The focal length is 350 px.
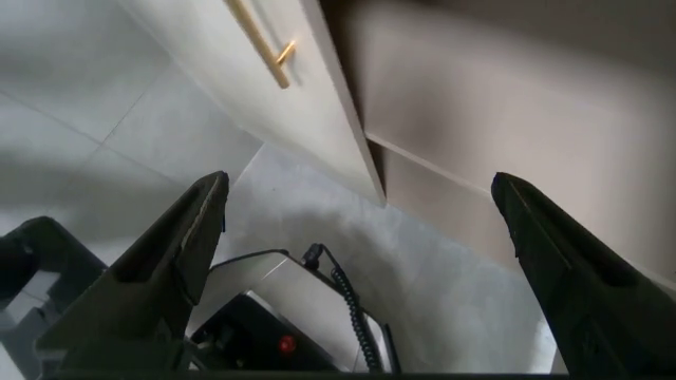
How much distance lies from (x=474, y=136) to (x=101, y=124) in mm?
618

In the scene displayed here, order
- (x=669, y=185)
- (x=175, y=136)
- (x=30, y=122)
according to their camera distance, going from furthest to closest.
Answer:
(x=175, y=136)
(x=30, y=122)
(x=669, y=185)

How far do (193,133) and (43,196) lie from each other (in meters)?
0.297

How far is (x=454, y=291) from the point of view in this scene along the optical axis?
70.3cm

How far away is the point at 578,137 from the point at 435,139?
0.518 feet

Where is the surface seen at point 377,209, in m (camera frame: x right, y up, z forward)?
(0.095, -0.047, 0.814)

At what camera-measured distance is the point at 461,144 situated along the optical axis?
41.9 centimetres

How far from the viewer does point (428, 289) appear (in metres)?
0.725

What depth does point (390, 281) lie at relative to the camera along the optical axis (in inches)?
29.97

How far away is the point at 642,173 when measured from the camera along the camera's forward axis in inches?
14.34

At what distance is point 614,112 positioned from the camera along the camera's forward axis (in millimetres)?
388

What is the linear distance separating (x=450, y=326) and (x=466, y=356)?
0.059 metres

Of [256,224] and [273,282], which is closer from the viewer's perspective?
[273,282]

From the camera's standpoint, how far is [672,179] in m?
0.356

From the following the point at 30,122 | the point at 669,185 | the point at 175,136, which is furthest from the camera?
the point at 175,136

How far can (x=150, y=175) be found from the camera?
0.745m

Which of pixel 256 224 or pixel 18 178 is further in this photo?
pixel 256 224

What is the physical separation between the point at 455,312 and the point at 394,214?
0.798 feet

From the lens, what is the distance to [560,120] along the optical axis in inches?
15.76

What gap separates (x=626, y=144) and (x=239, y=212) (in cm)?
81.1

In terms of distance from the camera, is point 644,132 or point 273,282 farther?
point 273,282

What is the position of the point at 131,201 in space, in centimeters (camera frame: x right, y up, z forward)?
(-44.5, -2.5, 74.2)

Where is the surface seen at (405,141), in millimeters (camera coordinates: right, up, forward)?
(86, 61, 438)
